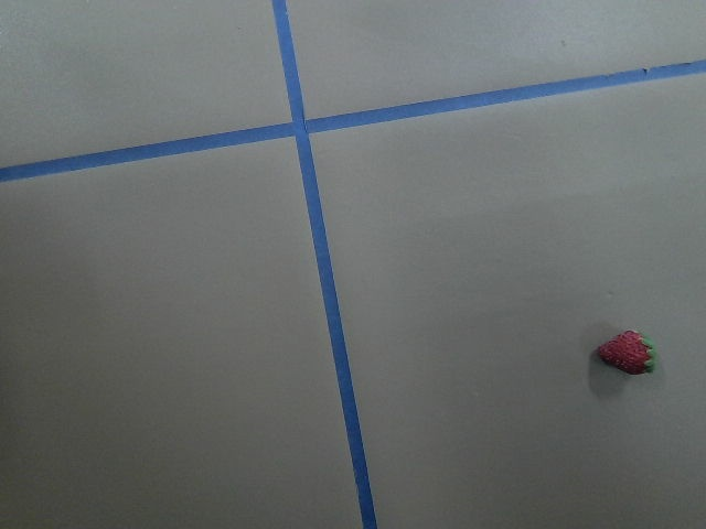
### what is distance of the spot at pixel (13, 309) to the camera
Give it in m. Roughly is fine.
0.36

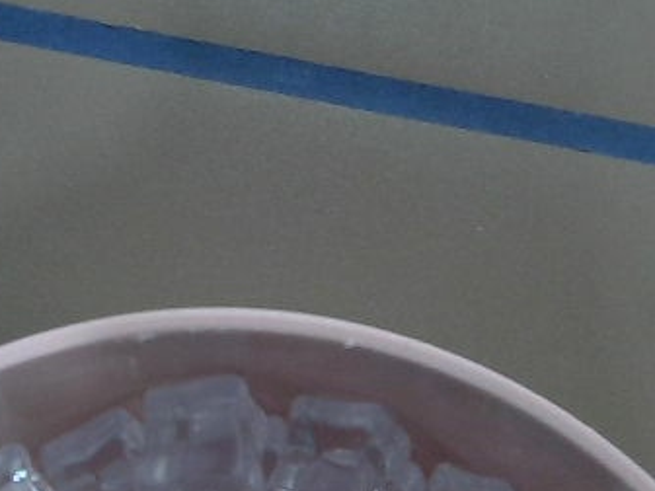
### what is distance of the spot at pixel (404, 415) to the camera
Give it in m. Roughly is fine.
0.19

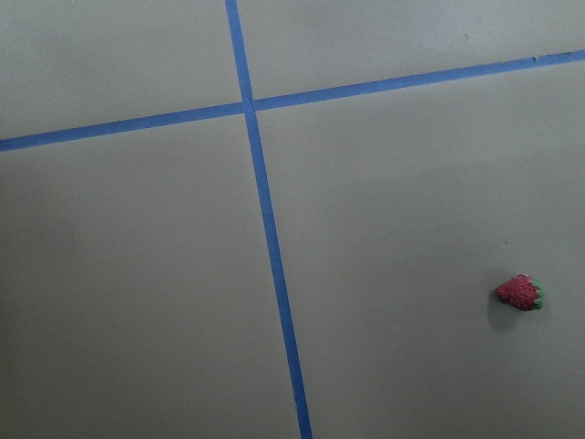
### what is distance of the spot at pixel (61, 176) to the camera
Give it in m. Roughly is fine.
0.36

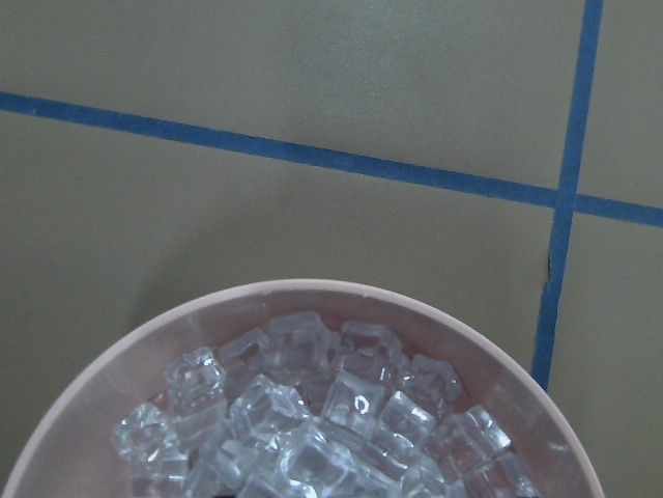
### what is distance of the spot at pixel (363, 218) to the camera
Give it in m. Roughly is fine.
0.25

